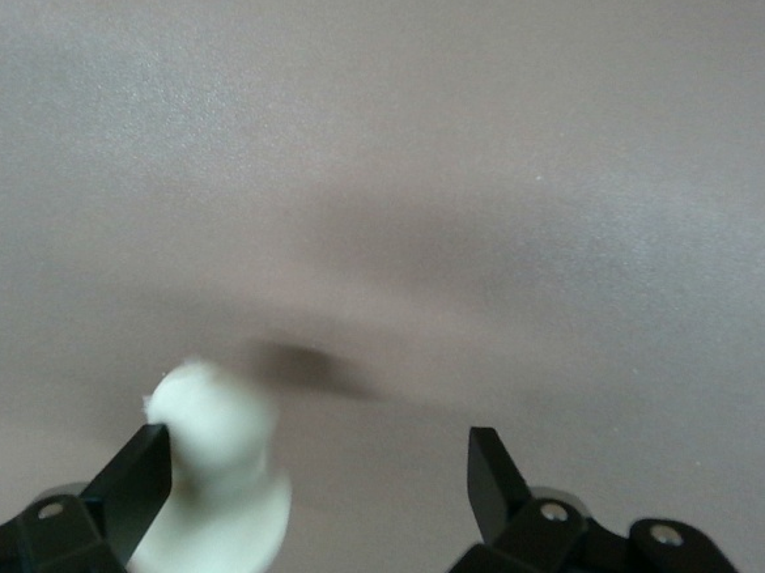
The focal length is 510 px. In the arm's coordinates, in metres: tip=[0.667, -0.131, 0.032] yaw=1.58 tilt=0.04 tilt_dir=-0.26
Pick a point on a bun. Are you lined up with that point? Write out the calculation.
Bun: at (209, 455)
Spot straight below the gripper: (325, 412)
Error right in the picture ≈ -0.032 m
Error up in the picture ≈ 0.007 m (measured parallel to the ground, though from here the point appears below the landing spot)
Picture right, in the arm's axes = (cos(yaw), sin(yaw)) = (cos(1.58), sin(1.58)) = (-0.009, 1.000)
Picture up, in the arm's axes = (-sin(yaw), cos(yaw)) = (-1.000, -0.009)
Move = error right * picture right + error up * picture up = -0.032 * (-0.009, 1.000) + 0.007 * (-1.000, -0.009) = (-0.007, -0.032) m
New position = tip + move = (0.667, -0.131) + (-0.007, -0.032) = (0.660, -0.163) m
Distance to move = sqrt((-0.007)^2 + (-0.032)^2) = 0.033 m
Lined up (within 0.02 m)? 0.033 >= 0.02, so no
